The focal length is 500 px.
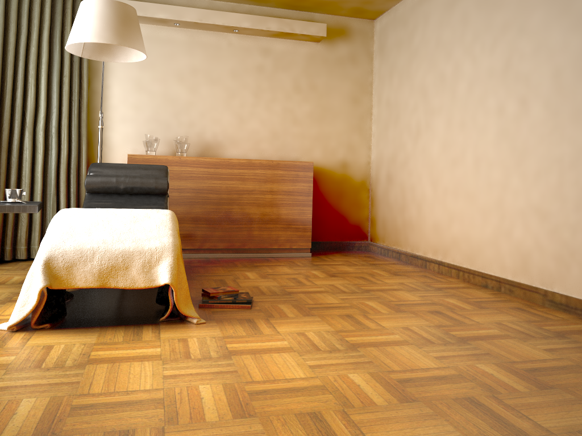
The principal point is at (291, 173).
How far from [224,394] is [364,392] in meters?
0.45

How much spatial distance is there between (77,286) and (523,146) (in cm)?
268

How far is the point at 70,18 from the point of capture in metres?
4.28

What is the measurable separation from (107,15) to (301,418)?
2319 mm

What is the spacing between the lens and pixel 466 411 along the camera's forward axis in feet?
4.94

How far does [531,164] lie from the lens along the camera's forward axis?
3.10 meters

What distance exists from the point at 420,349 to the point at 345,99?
3568 millimetres

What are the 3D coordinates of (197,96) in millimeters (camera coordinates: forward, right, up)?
(4896, -912, 743)

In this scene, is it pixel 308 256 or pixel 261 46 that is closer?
pixel 308 256

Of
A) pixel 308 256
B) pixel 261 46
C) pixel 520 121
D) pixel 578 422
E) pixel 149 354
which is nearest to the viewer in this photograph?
pixel 578 422

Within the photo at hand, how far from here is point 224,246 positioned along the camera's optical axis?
4503 mm

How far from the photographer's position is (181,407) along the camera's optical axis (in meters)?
1.48

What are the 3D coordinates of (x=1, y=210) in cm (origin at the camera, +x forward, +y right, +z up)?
(268, -154, -20)

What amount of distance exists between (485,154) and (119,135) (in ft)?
10.5

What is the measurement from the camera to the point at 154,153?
449cm

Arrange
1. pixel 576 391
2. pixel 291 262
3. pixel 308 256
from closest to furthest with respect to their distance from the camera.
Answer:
pixel 576 391, pixel 291 262, pixel 308 256

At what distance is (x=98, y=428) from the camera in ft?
4.40

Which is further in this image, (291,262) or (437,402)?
(291,262)

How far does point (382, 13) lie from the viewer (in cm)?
520

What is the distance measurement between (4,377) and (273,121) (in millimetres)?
3714

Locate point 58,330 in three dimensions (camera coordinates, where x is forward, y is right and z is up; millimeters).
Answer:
(2206, -1020, -692)

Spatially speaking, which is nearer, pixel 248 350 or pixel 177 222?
pixel 248 350

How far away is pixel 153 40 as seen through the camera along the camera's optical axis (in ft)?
15.7
